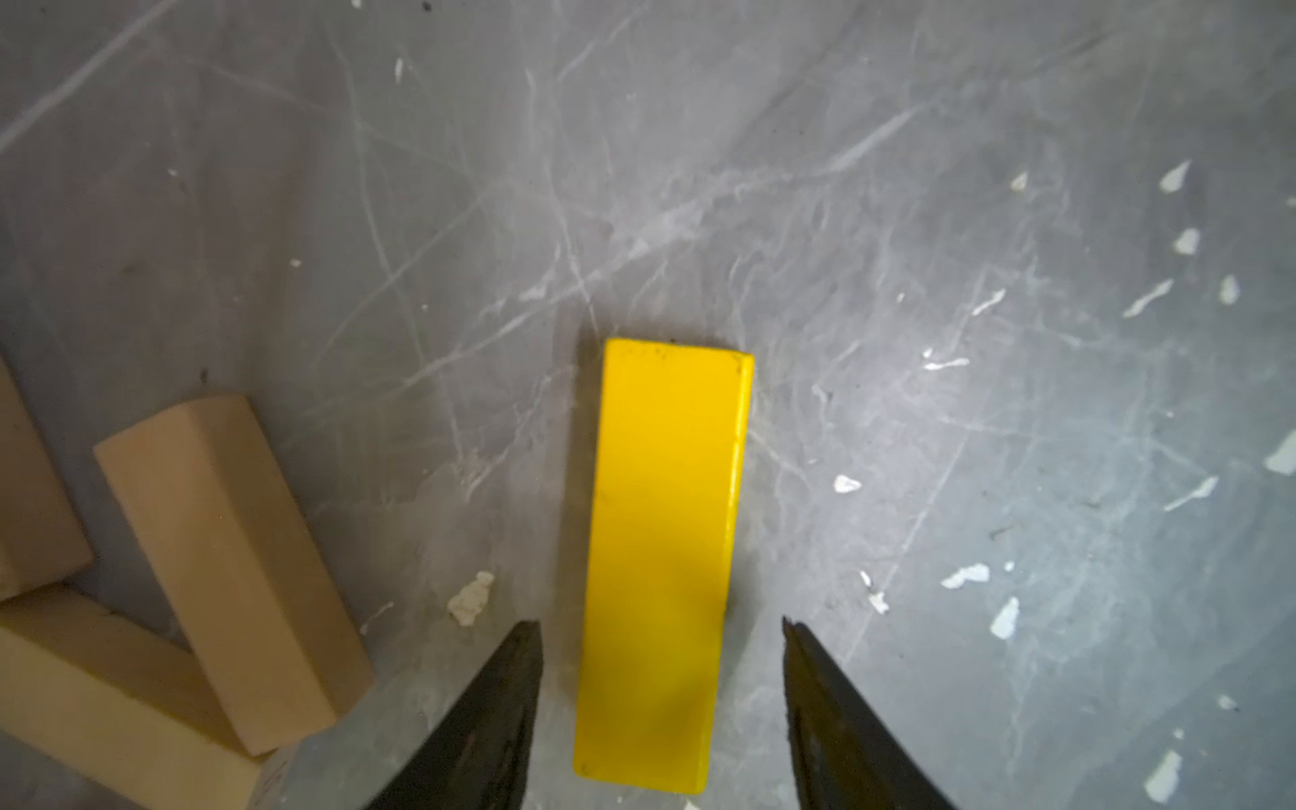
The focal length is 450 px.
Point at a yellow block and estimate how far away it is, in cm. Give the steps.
Location: (677, 392)
Edges: (589, 559), (729, 574)
Size in pixels = √((729 − 589)² + (574 − 559)²) = 141 px
True size ≈ 2.9 cm
Depth = focal length × true size ÷ size in pixels = 450 × 2.9 ÷ 141 = 9.3 cm
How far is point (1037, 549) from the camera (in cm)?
10.4
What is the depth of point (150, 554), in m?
0.101
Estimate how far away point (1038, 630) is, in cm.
10.6
